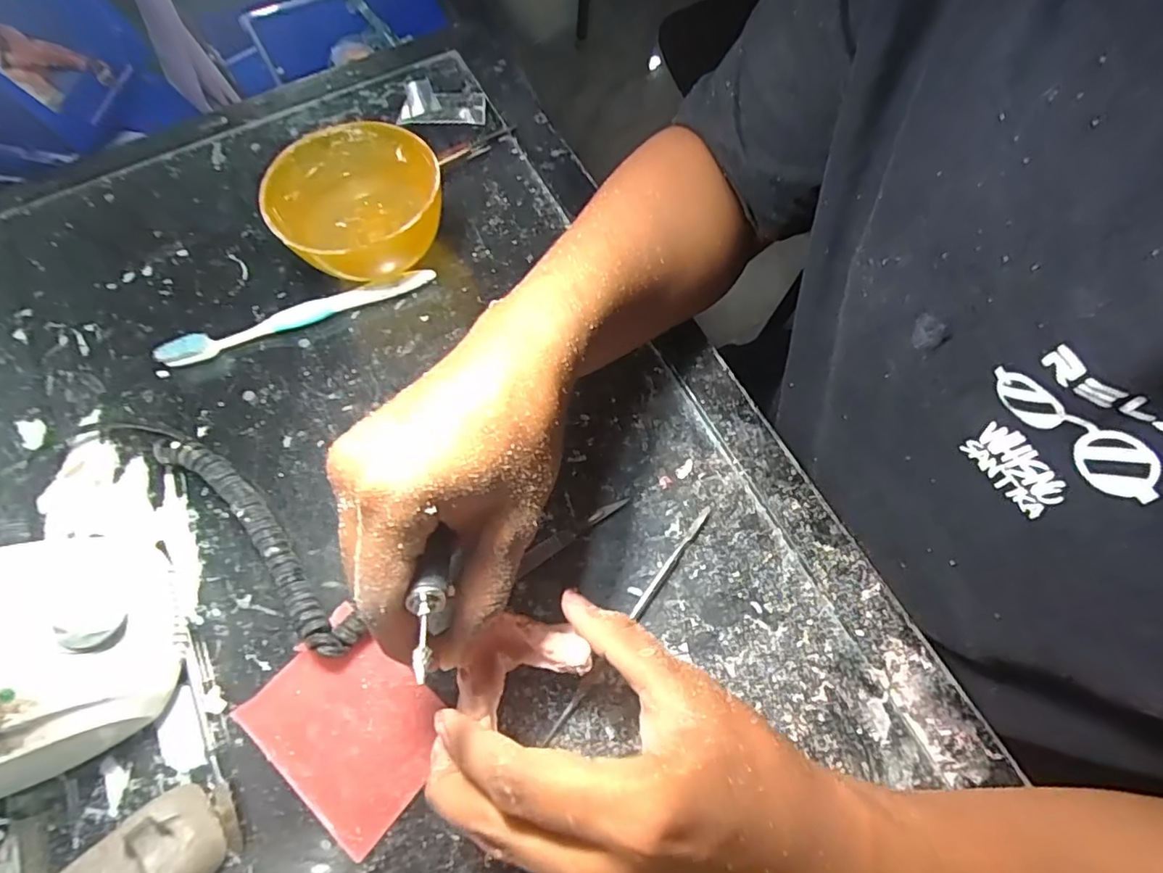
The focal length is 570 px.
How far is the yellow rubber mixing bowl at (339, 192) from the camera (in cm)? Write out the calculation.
Edges: (258, 202), (442, 202)
Physical span across the line of sight ≈ 12.7 cm
Span in pixels = 442 − 258 = 184 px
Depth = focal length × physical span ÷ span in pixels = 570 × 12.7 ÷ 184 = 39.3 cm
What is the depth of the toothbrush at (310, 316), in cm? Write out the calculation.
Edges: (153, 358), (435, 278)
Physical span across the line of sight ≈ 20.3 cm
Span in pixels = √((435 − 153)² + (358 − 278)²) = 293 px
Depth = focal length × physical span ÷ span in pixels = 570 × 20.3 ÷ 293 = 39.5 cm
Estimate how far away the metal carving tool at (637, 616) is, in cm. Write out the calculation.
Edges: (709, 507), (549, 744)
Physical span across the line of sight ≈ 15.8 cm
Span in pixels = √((709 − 549)² + (744 − 507)²) = 286 px
Depth = focal length × physical span ÷ span in pixels = 570 × 15.8 ÷ 286 = 31.5 cm
